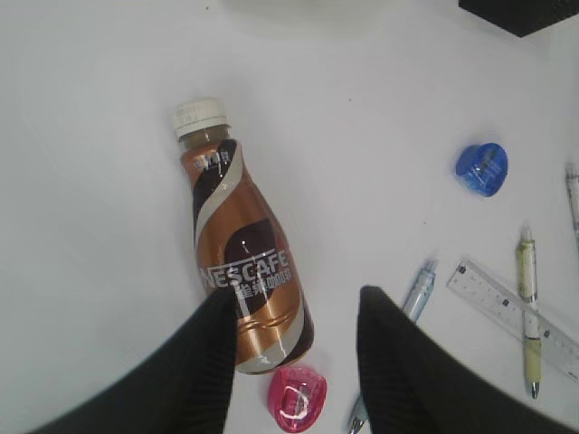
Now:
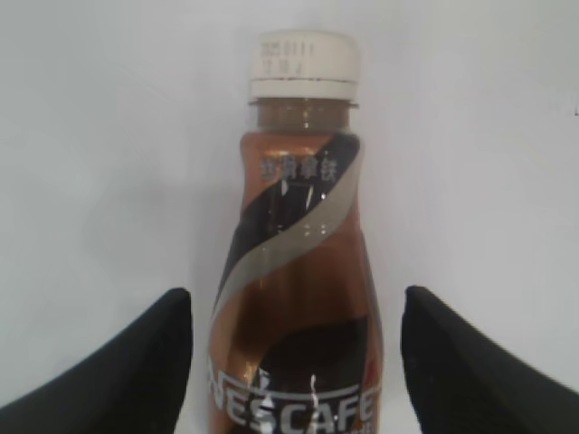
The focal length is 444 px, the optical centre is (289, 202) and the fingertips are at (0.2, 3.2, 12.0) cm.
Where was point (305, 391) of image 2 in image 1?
[249, 256]
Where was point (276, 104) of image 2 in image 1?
[191, 135]
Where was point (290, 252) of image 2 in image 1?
[220, 199]
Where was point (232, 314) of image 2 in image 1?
[204, 238]
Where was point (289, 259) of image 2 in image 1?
[221, 202]
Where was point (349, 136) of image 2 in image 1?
[230, 140]
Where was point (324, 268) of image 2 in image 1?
[239, 201]
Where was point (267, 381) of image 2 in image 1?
[230, 259]
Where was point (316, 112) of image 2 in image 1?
[210, 133]
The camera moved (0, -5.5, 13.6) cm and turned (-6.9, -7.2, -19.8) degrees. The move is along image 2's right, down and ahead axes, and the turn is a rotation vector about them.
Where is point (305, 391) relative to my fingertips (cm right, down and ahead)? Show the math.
Same point in image 1: (249, 256)
Lens distortion: small
Corrected for the turn = (249, 256) rotated by (6.9, 7.2, 19.8) degrees = (297, 196)
Parallax in y = 196 - 391 = -195 px
Pixels from centre = 196 - 202 = -6 px
Depth = (focal length * move down - pixels from centre * move ahead) / parallax = (444 * (-5.5) - (-6) * 13.6) / (-195) = (-2442 - (-81.6)) / (-195) = -2360.4 / (-195) = 12.1 cm
Right of the camera = (x - centre x) * depth / focal length = (305 - 289) * 12.1 / 444 = 0.4 cm
Down from the camera = (y - centre y) * depth / focal length = (391 - 202) * 12.1 / 444 = 5.2 cm
From the fingertips = (right, down, depth) - fingertips = (0.4, 5.2, 12.1) - (0.2, 3.2, 12.0) = (0.2, 2.0, 0.1) cm
Between the fingers? no
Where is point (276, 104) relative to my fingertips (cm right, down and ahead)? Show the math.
Same point in image 1: (191, 135)
Lens distortion: small
Corrected for the turn = (191, 135) rotated by (6.9, 7.2, 19.8) degrees = (283, 61)
Parallax in y = 61 - 104 = -43 px
Pixels from centre = 61 - 202 = -141 px
Depth = (focal length * move down - pixels from centre * move ahead) / parallax = (444 * (-5.5) - (-141) * 13.6) / (-43) = (-2442 - (-1917.6)) / (-43) = -524.4 / (-43) = 12.2 cm
Right of the camera = (x - centre x) * depth / focal length = (276 - 289) * 12.2 / 444 = -0.4 cm
Down from the camera = (y - centre y) * depth / focal length = (104 - 202) * 12.2 / 444 = -2.7 cm
From the fingertips = (right, down, depth) - fingertips = (-0.4, -2.7, 12.2) - (0.2, 3.2, 12.0) = (-0.6, -5.9, 0.2) cm
Between the fingers? no
